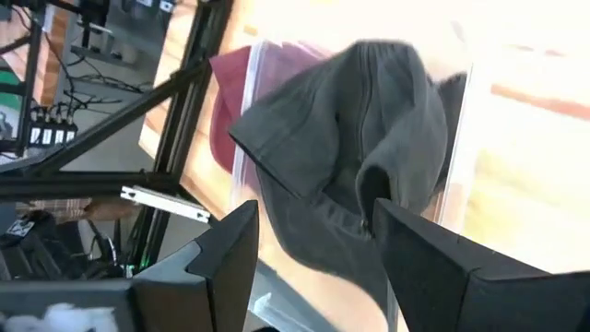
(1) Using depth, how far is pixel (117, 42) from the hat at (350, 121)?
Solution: 2606 millimeters
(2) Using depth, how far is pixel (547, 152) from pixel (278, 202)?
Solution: 239 millimeters
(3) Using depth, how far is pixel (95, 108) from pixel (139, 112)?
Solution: 1208 millimeters
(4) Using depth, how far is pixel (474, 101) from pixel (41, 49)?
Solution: 1570 millimeters
